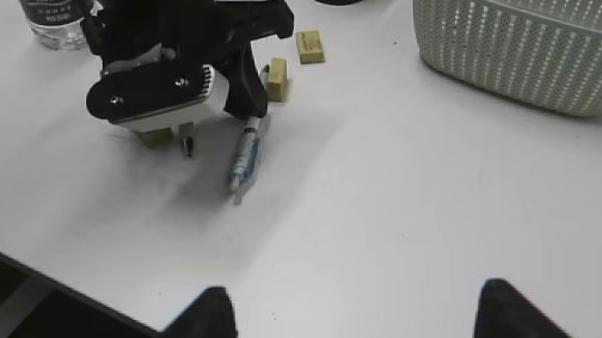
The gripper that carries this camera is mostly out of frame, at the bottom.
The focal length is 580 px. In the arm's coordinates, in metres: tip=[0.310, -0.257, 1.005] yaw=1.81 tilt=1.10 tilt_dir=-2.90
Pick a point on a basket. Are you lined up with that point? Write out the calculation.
Basket: at (544, 22)
Going straight down, the gripper lands: below the image
Gap right in the image: about 0.138 m
Gap up in the image: about 0.306 m
Image right, in the arm's axes = (cos(yaw), sin(yaw)) = (cos(1.81), sin(1.81)) = (-0.237, 0.972)
Image up, in the arm's axes = (-sin(yaw), cos(yaw)) = (-0.972, -0.237)
Move = gap right * image right + gap up * image up = 0.138 * (-0.237, 0.972) + 0.306 * (-0.972, -0.237) = (-0.330, 0.062) m
Target = tip + move = (0.310, -0.257) + (-0.330, 0.062) = (-0.020, -0.195) m
Length of the move = sqrt((-0.330)^2 + 0.062^2) = 0.336 m
Lined up (within 0.02 m)? 0.336 >= 0.02, so no
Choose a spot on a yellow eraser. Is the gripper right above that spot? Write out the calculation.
Yellow eraser: at (309, 42)
Going straight down, the gripper lands: below the image
Gap right in the image: about -0.036 m
Gap up in the image: about 0.383 m
Image right, in the arm's axes = (cos(yaw), sin(yaw)) = (cos(1.81), sin(1.81)) = (-0.237, 0.972)
Image up, in the arm's axes = (-sin(yaw), cos(yaw)) = (-0.972, -0.237)
Move = gap right * image right + gap up * image up = -0.036 * (-0.237, 0.972) + 0.383 * (-0.972, -0.237) = (-0.364, -0.126) m
Target = tip + move = (0.310, -0.257) + (-0.364, -0.126) = (-0.054, -0.383) m
Length of the move = sqrt((-0.364)^2 + (-0.126)^2) = 0.385 m
Lined up (within 0.02 m)? 0.385 >= 0.02, so no
